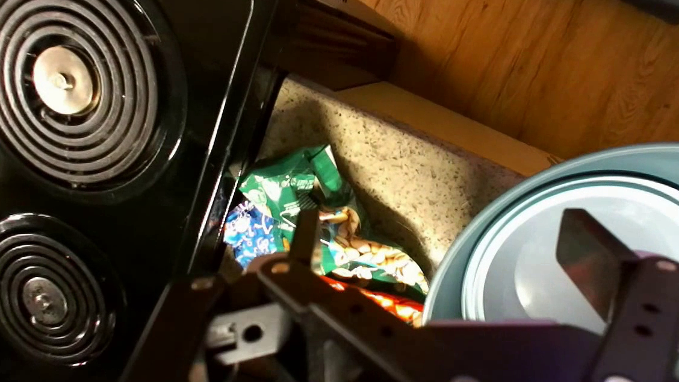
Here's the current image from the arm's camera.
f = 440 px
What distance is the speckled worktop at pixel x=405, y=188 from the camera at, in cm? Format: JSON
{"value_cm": 42.4}
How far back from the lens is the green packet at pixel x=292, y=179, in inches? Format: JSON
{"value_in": 14.5}
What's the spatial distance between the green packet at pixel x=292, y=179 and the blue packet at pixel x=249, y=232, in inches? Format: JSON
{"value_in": 4.7}
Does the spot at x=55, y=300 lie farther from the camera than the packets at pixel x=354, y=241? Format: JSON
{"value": true}
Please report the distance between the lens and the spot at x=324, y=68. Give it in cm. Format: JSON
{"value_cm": 55.4}
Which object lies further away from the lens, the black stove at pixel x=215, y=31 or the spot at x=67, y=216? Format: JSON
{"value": "spot at x=67, y=216"}
